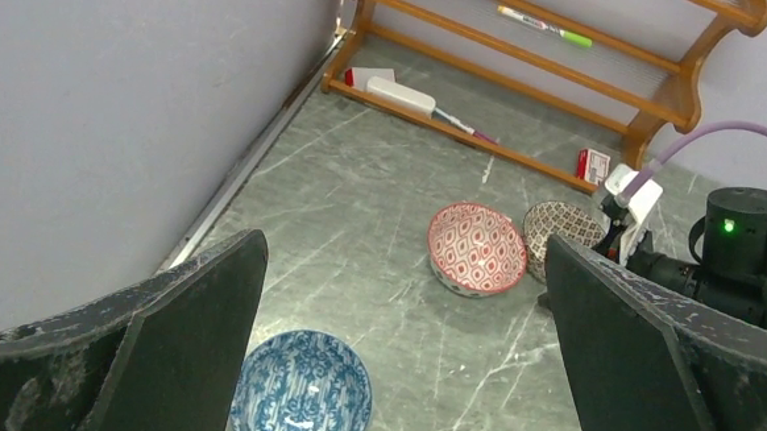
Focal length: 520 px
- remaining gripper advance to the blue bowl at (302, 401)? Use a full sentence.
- To be level with the blue bowl at (302, 401), the gripper must still advance 68 mm.
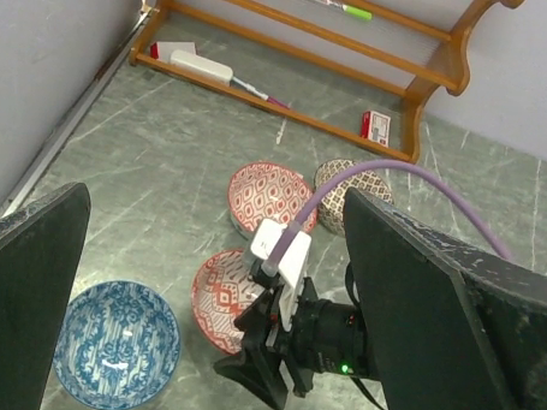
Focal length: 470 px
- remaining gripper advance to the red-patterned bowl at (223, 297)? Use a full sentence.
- To be level with the red-patterned bowl at (223, 297), the gripper must still advance 127 mm.
